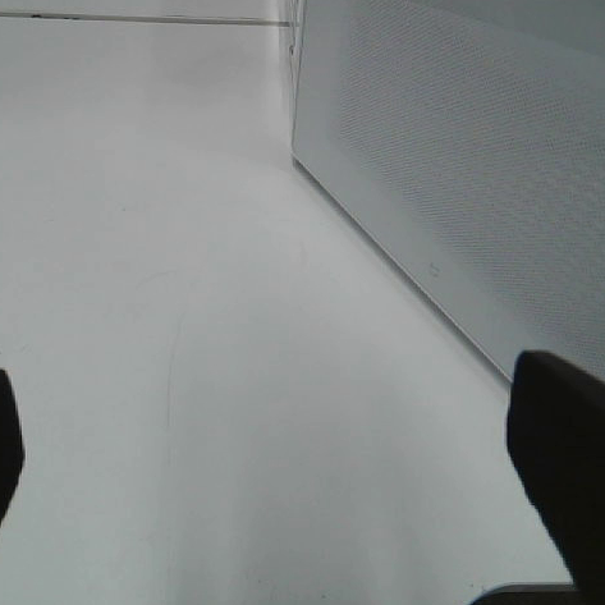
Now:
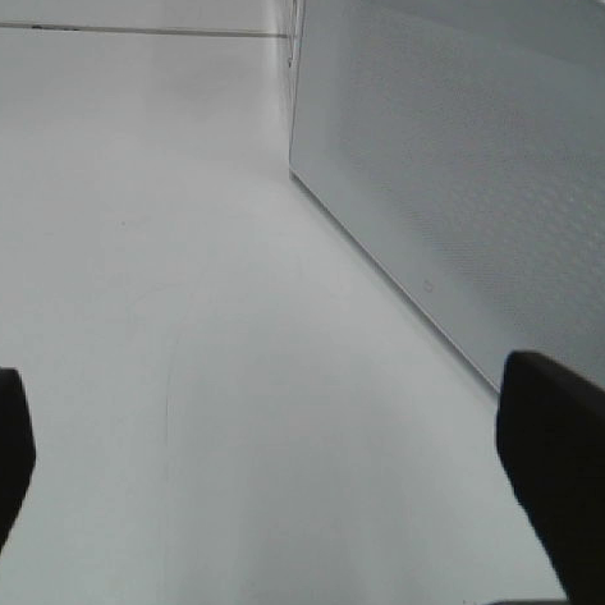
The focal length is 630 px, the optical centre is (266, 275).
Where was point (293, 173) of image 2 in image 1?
[296, 160]
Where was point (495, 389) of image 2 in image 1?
[506, 377]
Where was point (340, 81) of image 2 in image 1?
[344, 65]
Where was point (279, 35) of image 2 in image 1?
[281, 22]
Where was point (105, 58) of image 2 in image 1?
[105, 46]
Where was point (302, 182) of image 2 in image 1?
[306, 169]
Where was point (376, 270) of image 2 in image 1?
[381, 257]
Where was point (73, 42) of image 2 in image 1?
[73, 31]
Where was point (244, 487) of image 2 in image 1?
[250, 475]
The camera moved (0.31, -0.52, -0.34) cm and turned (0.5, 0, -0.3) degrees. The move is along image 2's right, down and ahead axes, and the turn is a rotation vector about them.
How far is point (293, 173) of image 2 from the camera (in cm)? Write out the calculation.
In image 1: (296, 160)
Lens distortion: small
Without the rotation = (296, 160) rotated by (-0.5, 0, 0.3) degrees = (297, 166)
Disparity in y = 166 - 173 = -7 px, too small to triangulate
Depth ≈ 55.3 cm
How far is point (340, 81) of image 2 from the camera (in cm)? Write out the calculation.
In image 1: (344, 65)
Lens distortion: small
Without the rotation = (344, 65) rotated by (-0.5, 0, 0.3) degrees = (345, 72)
Disparity in y = 72 - 81 = -9 px, too small to triangulate
Depth ≈ 43.4 cm
